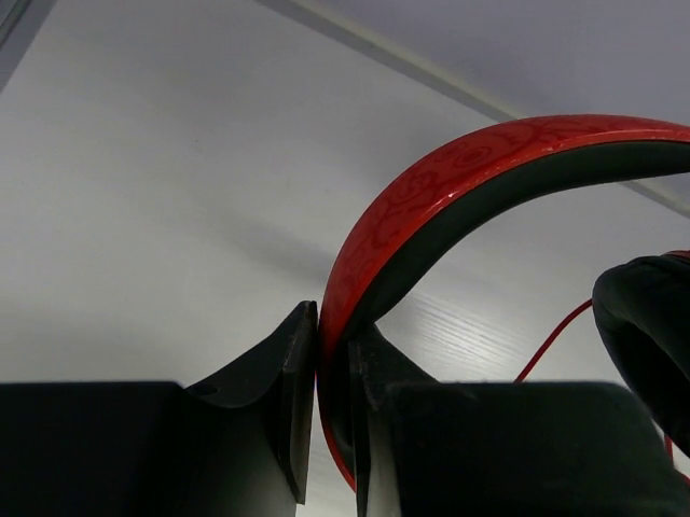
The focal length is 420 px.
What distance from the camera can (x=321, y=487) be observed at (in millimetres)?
294

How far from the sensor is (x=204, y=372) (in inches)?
11.29

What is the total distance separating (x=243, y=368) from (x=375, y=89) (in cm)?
31.0

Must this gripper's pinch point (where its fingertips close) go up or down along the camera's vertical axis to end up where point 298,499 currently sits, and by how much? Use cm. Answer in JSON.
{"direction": "down", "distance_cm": 3.6}

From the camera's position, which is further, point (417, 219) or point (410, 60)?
point (410, 60)

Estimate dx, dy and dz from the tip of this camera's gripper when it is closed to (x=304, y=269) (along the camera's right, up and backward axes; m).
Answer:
(-0.026, 0.012, -0.162)

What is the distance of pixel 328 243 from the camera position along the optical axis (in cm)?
31.8

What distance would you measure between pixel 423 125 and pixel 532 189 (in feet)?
0.890

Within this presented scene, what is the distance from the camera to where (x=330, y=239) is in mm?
319

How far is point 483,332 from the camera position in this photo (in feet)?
1.109

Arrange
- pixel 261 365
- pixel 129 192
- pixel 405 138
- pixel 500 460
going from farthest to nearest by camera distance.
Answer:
pixel 405 138 → pixel 129 192 → pixel 261 365 → pixel 500 460

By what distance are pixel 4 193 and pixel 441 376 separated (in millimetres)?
329

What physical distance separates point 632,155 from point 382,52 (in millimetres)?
300

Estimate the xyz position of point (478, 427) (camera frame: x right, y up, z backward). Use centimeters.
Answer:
(1.0, -1.2, -3.1)

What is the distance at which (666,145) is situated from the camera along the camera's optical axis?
0.096 metres

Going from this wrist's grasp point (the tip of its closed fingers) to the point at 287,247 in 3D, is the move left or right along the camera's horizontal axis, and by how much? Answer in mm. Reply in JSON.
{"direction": "left", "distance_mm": 39}

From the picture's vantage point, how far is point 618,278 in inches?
6.00

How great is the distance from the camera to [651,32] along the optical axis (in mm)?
282

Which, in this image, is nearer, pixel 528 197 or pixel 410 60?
pixel 528 197

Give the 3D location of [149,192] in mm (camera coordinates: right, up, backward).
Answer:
(-139, 51, -294)

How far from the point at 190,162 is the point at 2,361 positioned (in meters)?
0.174

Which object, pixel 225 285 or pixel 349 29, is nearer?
pixel 225 285

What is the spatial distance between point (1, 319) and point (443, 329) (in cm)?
30.2

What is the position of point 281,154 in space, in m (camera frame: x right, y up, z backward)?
(-0.050, 0.083, -0.319)

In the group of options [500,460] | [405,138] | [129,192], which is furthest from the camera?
[405,138]

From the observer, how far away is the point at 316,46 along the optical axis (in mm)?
338

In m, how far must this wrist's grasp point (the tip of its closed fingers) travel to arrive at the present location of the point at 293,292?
0.162
